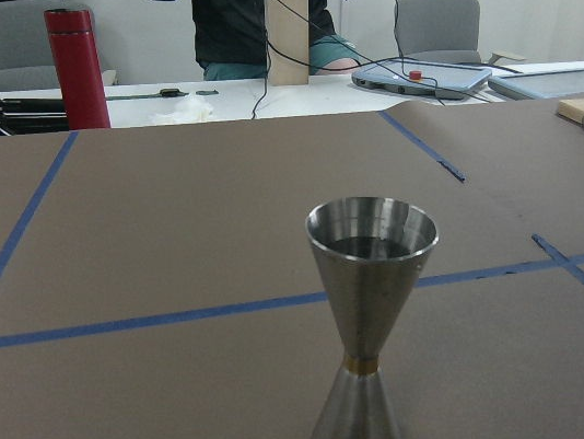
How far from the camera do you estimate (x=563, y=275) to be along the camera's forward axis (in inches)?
13.90

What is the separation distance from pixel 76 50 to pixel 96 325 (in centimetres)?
59.7

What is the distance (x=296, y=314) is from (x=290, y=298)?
0.058ft

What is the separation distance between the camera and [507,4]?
266.9 centimetres

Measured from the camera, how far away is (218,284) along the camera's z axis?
0.356 m

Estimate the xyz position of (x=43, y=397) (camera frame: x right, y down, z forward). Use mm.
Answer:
(-130, 93, 271)

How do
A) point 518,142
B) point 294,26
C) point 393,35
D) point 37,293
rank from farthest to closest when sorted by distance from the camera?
point 393,35, point 294,26, point 518,142, point 37,293

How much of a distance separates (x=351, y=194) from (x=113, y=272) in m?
0.221

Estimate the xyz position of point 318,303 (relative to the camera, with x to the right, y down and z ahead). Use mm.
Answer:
(18, 55, 334)

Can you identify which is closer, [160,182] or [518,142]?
[160,182]

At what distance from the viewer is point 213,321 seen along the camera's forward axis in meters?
0.321

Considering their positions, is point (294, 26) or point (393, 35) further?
point (393, 35)

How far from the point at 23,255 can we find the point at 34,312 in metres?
0.079

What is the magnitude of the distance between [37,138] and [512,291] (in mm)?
564

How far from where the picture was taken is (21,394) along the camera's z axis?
27.4 cm

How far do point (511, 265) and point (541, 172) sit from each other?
193 mm

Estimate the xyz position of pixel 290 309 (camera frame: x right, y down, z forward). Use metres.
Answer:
(-0.001, 0.058, 0.329)

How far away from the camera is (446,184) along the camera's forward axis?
0.492m

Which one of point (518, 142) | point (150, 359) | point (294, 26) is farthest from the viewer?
point (294, 26)

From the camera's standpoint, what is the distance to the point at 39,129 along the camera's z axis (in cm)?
85.7

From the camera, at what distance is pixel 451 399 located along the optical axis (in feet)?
0.856

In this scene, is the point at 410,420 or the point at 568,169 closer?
the point at 410,420

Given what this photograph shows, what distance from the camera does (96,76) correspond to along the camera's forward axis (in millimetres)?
823
